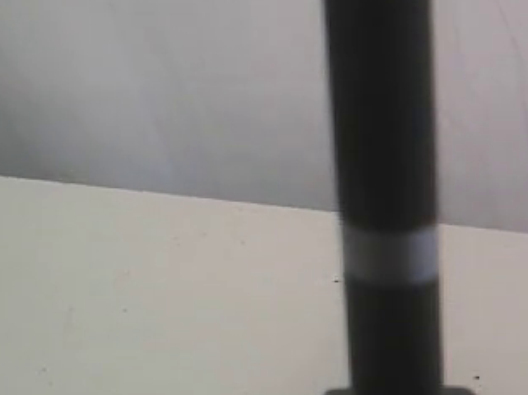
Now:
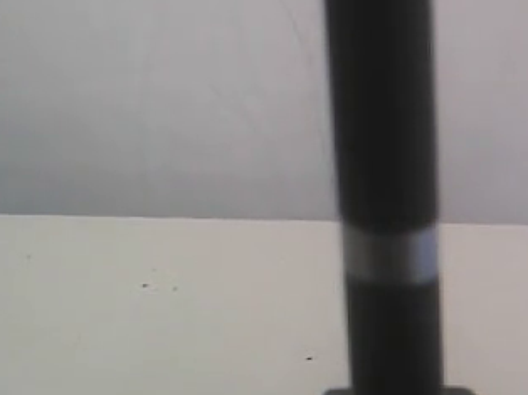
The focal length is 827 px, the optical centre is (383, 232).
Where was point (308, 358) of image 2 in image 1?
[474, 372]
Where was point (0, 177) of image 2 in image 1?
[237, 164]
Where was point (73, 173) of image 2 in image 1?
[297, 165]
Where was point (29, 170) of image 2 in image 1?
[261, 159]
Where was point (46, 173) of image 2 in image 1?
[274, 163]
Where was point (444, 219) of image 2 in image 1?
out of view
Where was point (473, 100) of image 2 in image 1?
out of view
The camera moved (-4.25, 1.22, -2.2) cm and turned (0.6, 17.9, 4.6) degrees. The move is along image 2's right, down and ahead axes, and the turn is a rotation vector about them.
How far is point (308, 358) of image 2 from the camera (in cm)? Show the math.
Match in image 1: (474, 372)
Lens distortion: small
Corrected for the turn = (474, 372) rotated by (-0.6, -17.9, -4.6) degrees = (225, 385)
Parallax in x = 225 - 308 = -83 px
Pixels from centre = 225 - 383 = -158 px
Depth = (focal length * move right - pixels from centre * move ahead) / parallax = (827 * (-4.25) - (-158) * (-2.2)) / (-83) = (-3514.75 - 347.6) / (-83) = -3862.35 / (-83) = 46.5 cm
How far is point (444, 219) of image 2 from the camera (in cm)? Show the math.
Match in image 1: out of view, so can't triangulate
Depth ≈ 65.9 cm
